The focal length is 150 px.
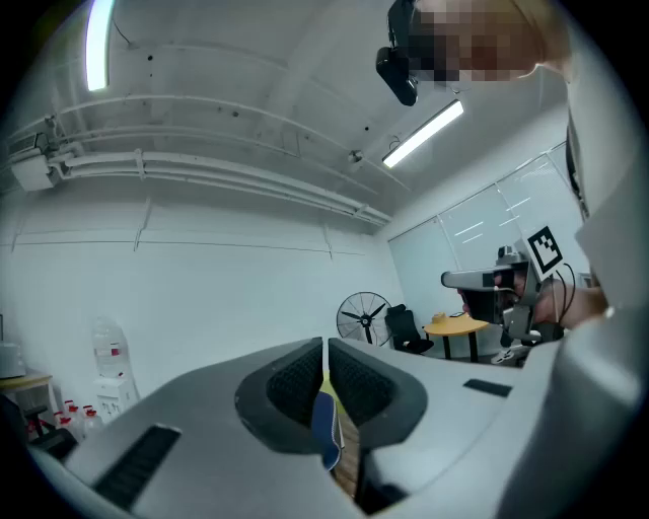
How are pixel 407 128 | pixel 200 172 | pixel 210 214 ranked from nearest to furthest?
pixel 200 172 → pixel 210 214 → pixel 407 128

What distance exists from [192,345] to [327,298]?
64.06 inches

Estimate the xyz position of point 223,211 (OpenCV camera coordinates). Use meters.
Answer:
(-1.223, -0.616, 1.680)

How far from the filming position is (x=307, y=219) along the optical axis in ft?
7.854

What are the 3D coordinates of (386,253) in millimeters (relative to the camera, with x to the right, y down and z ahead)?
(1325, -134, 2971)

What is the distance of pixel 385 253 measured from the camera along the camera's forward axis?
2.982 meters

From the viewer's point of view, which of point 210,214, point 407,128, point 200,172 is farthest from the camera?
point 407,128

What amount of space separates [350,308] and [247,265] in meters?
1.421

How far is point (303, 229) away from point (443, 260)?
7.485ft

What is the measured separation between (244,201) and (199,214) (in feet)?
2.051

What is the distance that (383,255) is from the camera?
302.3cm

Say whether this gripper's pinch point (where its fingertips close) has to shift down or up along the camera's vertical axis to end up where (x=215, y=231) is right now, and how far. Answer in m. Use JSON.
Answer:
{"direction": "up", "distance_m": 0.386}

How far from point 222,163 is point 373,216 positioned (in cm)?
245.7

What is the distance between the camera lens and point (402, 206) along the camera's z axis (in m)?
2.741

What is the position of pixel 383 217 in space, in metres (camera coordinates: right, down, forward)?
(1.170, -0.813, 2.712)

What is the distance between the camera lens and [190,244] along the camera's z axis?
4.394ft

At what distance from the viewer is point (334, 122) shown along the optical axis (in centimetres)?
183.8

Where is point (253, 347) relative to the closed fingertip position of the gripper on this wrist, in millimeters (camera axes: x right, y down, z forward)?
(-698, 822, 1241)

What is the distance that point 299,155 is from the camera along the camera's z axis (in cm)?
184.4

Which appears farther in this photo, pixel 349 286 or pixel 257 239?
pixel 349 286

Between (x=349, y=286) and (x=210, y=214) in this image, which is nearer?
(x=210, y=214)

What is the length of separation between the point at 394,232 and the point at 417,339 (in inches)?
77.62

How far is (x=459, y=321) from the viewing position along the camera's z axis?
1.445 meters

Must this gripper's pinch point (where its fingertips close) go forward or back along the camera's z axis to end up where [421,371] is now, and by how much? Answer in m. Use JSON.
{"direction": "back", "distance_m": 0.050}

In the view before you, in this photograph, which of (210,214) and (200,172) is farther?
(210,214)

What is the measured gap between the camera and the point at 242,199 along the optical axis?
74.16 inches

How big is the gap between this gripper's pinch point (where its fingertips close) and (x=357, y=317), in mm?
1993
